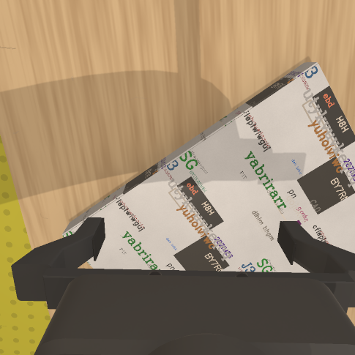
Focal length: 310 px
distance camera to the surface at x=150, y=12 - 20.8 cm.
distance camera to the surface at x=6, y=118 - 23.0 cm.
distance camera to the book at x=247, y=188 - 23.3 cm.
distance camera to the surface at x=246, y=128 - 21.7 cm.
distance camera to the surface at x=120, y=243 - 24.6 cm.
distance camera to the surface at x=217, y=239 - 24.7 cm.
